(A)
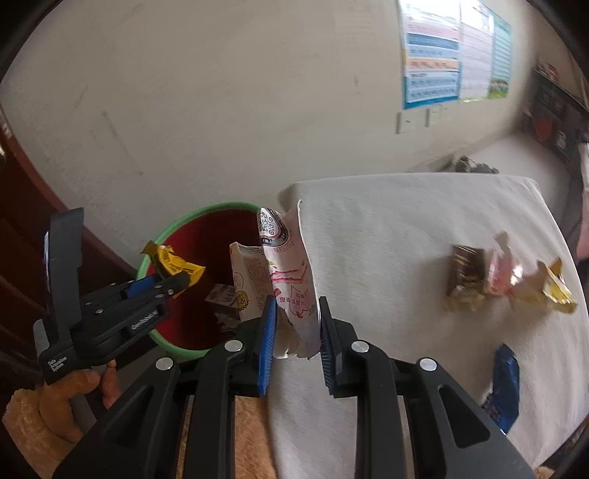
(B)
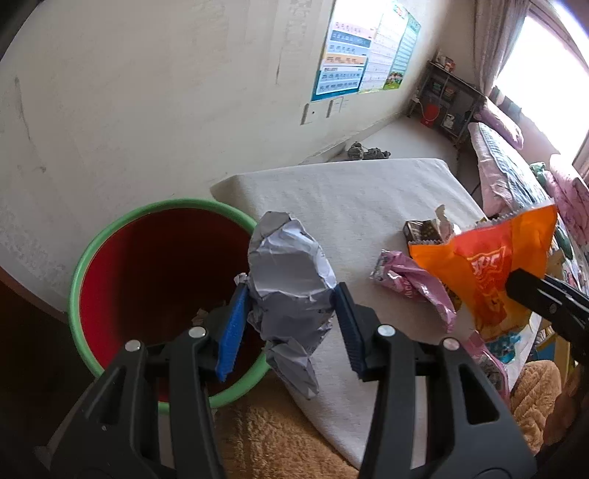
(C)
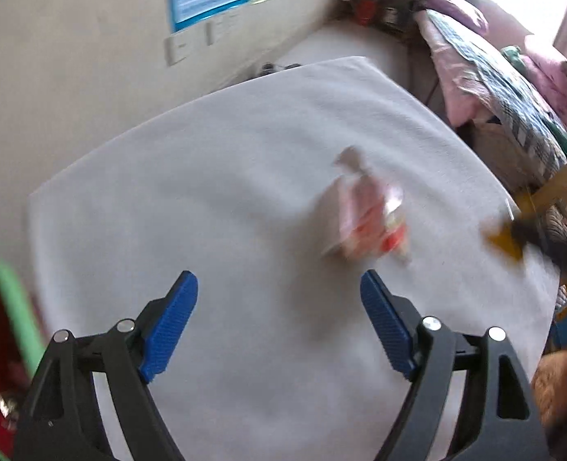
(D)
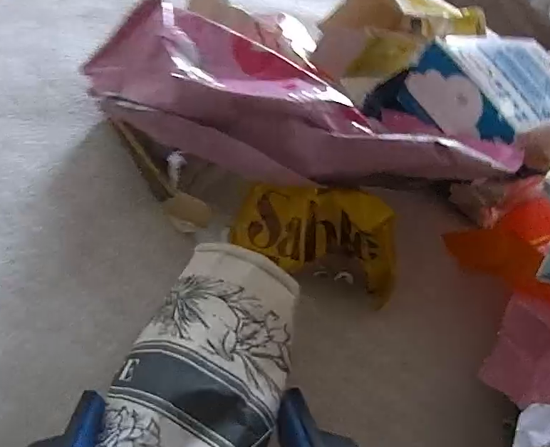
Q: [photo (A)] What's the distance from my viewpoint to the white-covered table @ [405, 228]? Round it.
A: Around 0.29 meters
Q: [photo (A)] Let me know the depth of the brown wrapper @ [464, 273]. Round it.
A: Around 0.21 meters
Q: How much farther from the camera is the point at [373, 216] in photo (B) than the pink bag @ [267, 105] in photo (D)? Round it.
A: 0.21 meters
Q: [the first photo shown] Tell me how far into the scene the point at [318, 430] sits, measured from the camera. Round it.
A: Around 0.18 meters
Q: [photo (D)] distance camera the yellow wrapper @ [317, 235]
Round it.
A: Around 0.16 meters
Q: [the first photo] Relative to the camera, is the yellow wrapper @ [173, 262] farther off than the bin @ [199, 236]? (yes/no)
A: No
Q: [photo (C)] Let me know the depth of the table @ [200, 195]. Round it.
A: Around 0.20 meters
